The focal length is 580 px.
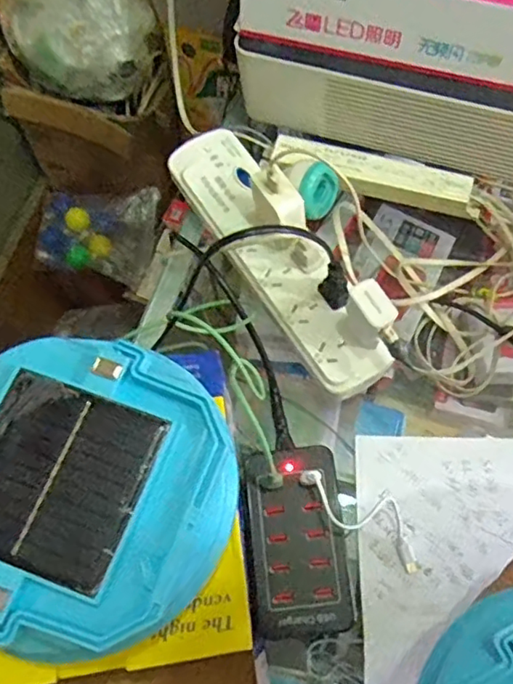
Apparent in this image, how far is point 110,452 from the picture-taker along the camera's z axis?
43.2 cm

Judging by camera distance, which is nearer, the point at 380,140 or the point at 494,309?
the point at 494,309

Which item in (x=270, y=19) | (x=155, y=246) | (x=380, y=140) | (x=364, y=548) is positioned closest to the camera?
(x=364, y=548)

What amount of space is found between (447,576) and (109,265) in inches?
34.38

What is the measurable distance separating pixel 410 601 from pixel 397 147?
1.294 ft

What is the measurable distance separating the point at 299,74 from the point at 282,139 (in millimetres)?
70

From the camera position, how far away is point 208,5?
2.771ft

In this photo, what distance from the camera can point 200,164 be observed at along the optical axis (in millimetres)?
533

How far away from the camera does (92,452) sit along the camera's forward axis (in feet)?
1.410

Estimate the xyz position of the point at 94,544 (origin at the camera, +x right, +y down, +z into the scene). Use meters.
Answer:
(-0.114, 0.143, 0.418)

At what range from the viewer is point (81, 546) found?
1.366 ft

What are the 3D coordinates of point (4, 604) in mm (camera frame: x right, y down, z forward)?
(-121, 126, 287)

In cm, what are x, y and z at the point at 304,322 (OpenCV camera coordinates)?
(3.8, -1.5, 46.8)

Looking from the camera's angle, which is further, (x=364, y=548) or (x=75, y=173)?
(x=75, y=173)

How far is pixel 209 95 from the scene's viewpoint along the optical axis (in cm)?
95.4

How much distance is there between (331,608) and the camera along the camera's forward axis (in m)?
0.372

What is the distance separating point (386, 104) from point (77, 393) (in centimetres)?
36.0

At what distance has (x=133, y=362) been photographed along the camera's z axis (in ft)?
1.085

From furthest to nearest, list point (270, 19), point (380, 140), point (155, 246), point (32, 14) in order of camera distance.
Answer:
point (155, 246), point (32, 14), point (380, 140), point (270, 19)

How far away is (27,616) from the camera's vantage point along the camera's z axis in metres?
0.285

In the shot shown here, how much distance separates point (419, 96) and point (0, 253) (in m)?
0.883

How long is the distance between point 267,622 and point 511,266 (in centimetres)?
35.3

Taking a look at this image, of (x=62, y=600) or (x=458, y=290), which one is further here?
(x=458, y=290)
